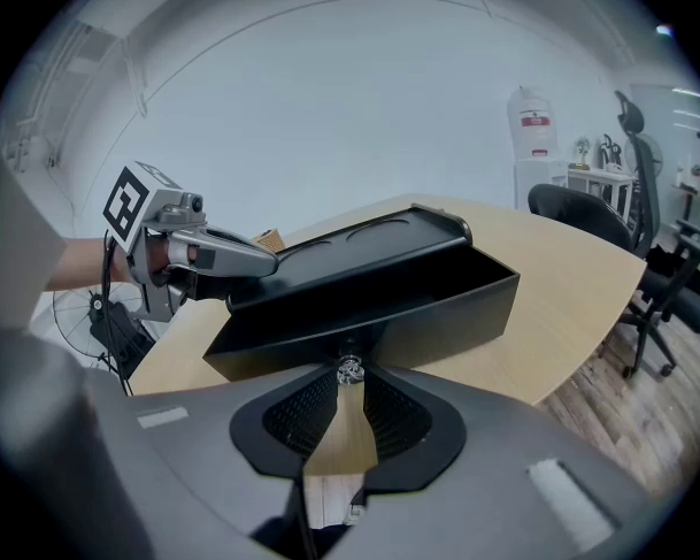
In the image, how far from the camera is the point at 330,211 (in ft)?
3.00

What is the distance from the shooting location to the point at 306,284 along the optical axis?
147 millimetres

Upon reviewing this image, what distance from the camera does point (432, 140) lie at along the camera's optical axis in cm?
75.9

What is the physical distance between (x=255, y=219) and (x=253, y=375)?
973mm

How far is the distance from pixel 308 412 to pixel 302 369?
2.4cm

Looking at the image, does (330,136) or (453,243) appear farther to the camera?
(330,136)

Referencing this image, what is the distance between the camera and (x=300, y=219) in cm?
91.7

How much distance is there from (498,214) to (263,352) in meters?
0.47

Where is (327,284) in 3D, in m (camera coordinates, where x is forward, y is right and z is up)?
(0.144, -0.019, -0.004)

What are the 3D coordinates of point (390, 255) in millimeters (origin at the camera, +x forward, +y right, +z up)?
(141, 33, 20)

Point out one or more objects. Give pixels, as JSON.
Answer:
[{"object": "drawer", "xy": [445, 296]}]

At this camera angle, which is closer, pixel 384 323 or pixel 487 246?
pixel 384 323

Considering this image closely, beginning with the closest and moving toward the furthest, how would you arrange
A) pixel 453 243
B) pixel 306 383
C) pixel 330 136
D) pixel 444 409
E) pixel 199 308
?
pixel 444 409, pixel 306 383, pixel 453 243, pixel 199 308, pixel 330 136

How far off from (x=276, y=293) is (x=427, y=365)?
0.15m

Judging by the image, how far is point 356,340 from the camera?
0.373 ft

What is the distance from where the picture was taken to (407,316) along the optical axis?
106mm

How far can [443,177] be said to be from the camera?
2.824 feet

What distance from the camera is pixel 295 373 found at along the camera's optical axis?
85 mm
